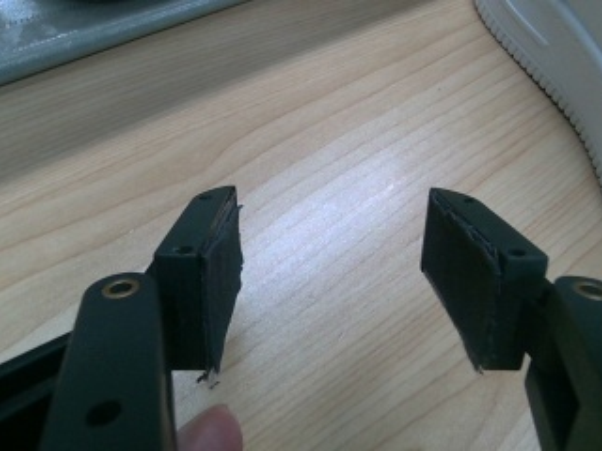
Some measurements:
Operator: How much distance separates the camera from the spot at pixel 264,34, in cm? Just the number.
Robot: 19.8
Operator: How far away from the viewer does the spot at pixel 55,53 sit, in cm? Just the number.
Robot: 16.8
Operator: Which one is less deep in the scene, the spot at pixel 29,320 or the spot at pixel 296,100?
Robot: spot at pixel 29,320
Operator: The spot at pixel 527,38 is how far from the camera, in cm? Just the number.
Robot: 20.3
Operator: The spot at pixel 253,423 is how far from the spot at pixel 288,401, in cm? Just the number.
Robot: 1.2
